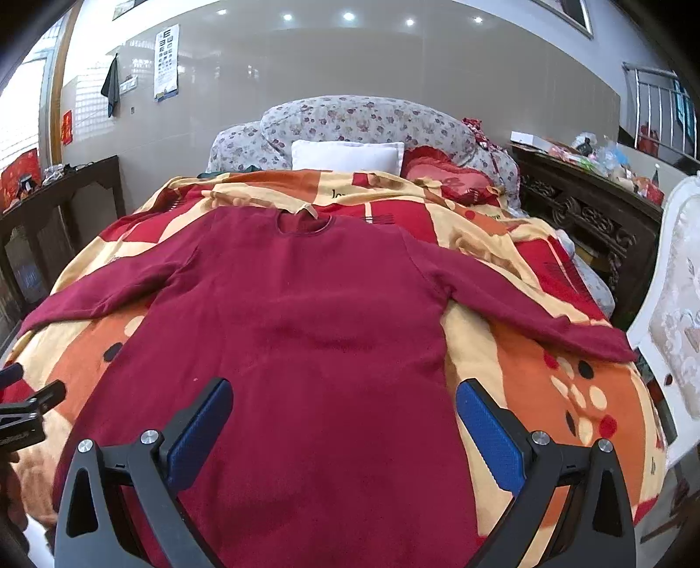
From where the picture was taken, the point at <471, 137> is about 88.2 cm away.
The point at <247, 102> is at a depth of 101.7 cm.
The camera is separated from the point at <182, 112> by 100.5 cm.
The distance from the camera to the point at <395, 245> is 33.7 cm.
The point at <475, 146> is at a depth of 89.5 cm.
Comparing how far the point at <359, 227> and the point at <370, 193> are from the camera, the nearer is the point at <359, 227>.
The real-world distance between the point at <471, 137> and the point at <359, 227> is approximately 92.5 cm.
